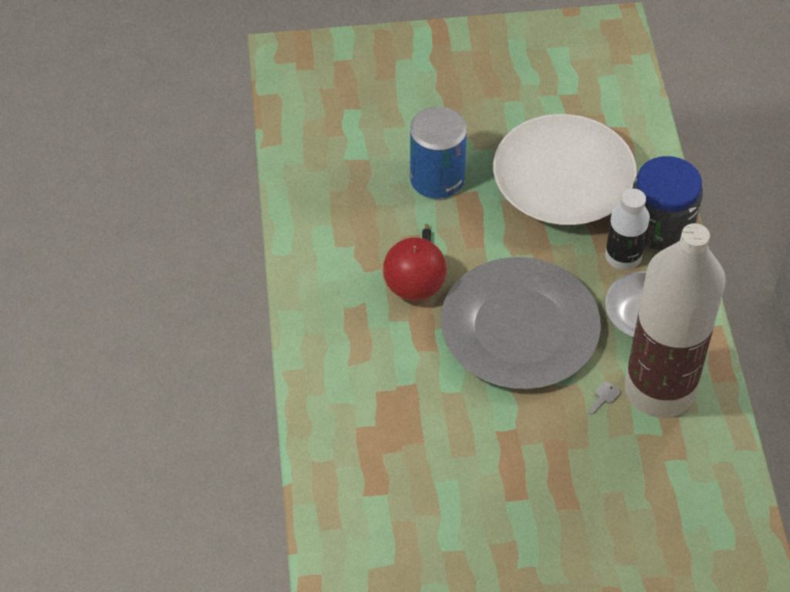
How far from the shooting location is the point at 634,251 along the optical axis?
212.5cm

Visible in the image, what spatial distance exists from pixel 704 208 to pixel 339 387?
55.40 inches

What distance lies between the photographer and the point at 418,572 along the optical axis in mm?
1909

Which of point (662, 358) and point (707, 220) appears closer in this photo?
point (662, 358)

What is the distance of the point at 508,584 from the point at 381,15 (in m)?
1.915

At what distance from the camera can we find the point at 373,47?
7.829 feet

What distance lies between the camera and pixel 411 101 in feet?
7.631

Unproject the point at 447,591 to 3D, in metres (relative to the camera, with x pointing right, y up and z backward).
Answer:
(0.060, -0.337, -1.895)

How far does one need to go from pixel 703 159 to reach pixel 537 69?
3.463 feet

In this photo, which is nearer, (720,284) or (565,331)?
(720,284)

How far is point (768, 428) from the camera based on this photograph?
9.733 ft

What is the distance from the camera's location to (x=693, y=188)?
210.9cm

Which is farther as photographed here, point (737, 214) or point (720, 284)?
point (737, 214)

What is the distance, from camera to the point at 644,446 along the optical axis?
2.003m

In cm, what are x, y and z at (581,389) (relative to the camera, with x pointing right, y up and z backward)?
(23.0, -11.6, -205.0)

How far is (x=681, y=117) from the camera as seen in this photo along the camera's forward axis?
3392 mm

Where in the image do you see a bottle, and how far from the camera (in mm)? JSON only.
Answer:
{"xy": [674, 325], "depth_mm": 1866}

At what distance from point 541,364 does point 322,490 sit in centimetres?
31.9
